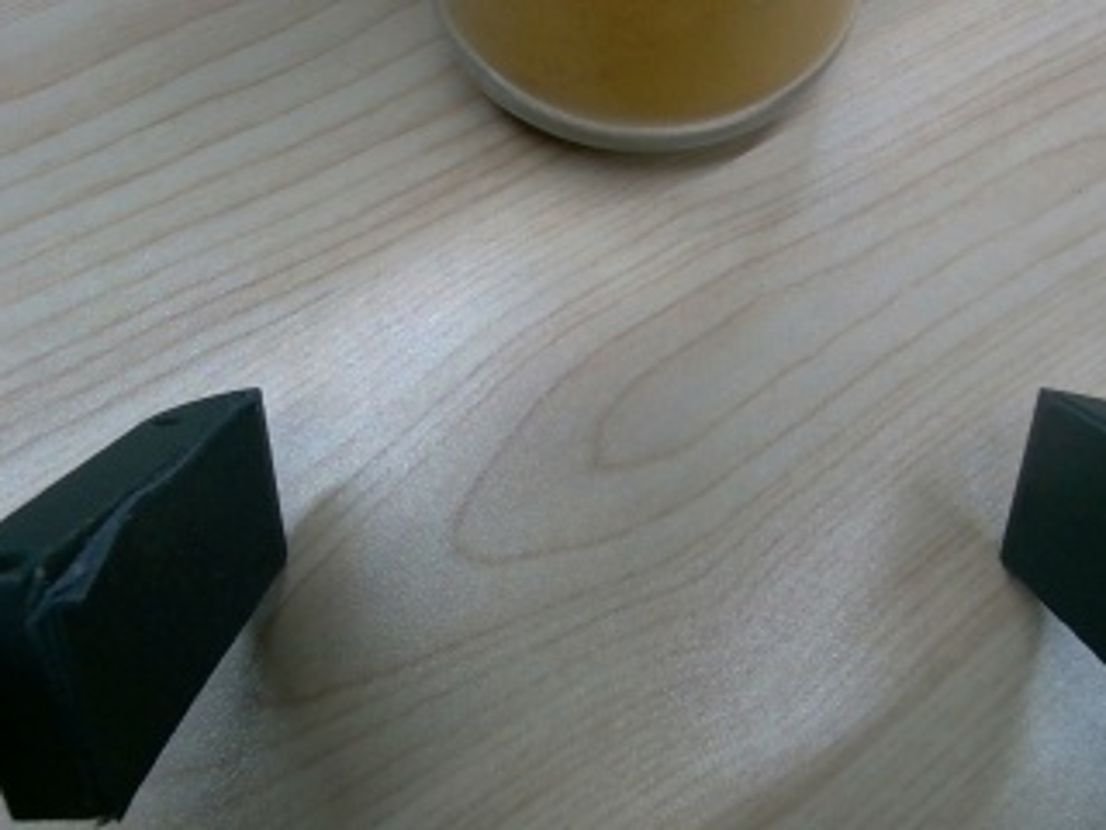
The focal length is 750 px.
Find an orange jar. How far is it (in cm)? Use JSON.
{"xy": [644, 57], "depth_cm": 14.6}
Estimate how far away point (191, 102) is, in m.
0.165
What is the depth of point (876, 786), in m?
0.109
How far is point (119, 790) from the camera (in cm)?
6.4
